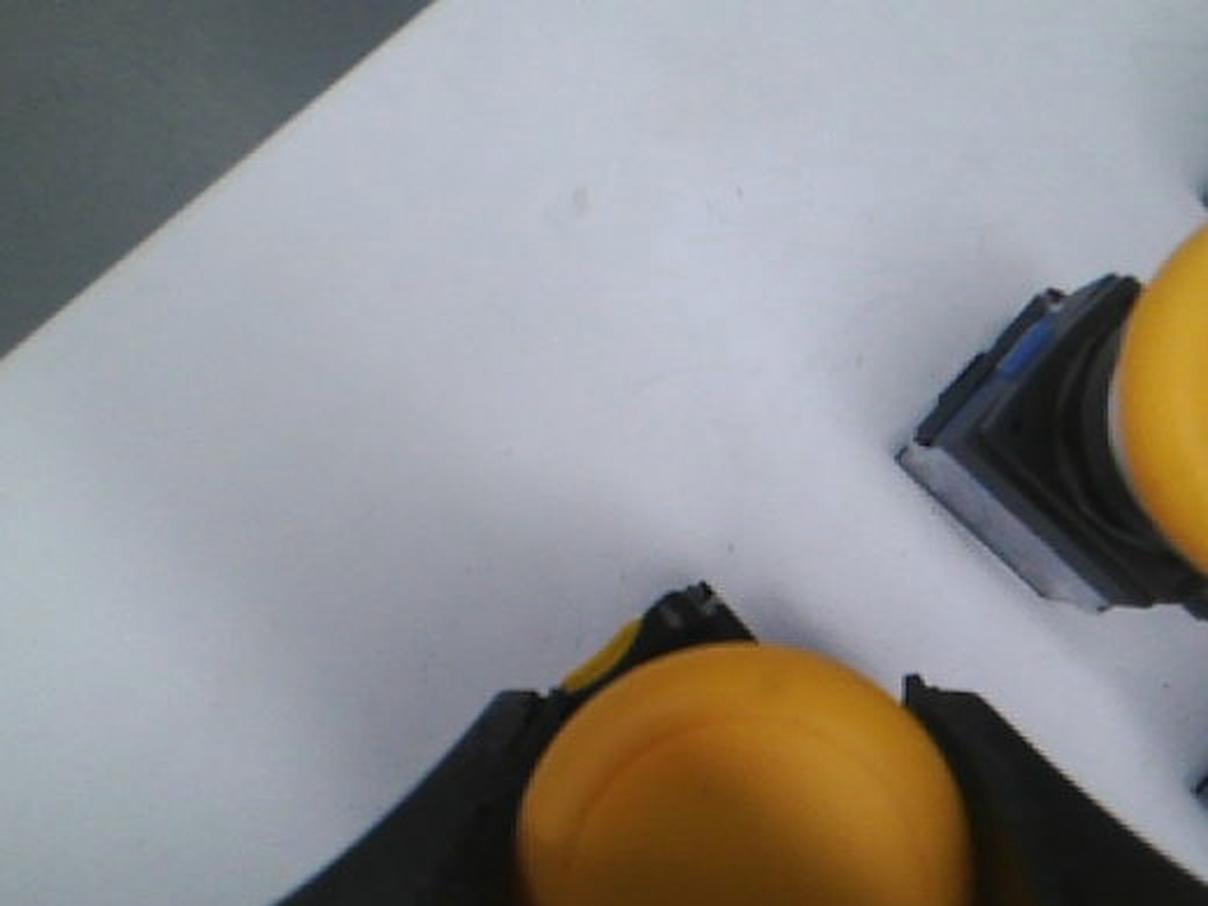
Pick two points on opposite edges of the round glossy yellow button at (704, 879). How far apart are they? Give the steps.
Real span ≈ 3.8 cm
Opposite edges: (519, 879), (969, 879)
Span in pixels = 969 - 519 = 450 px
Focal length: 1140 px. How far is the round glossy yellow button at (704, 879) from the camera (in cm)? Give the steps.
Depth = focal length * real span / span in pixels = 1140 * 3.8 / 450 = 9.6 cm
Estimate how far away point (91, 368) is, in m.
0.161
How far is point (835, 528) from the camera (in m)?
0.172
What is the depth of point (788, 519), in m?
0.171
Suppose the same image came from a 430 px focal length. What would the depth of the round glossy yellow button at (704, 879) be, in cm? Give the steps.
Depth = focal length * real span / span in pixels = 430 * 3.8 / 450 = 3.6 cm
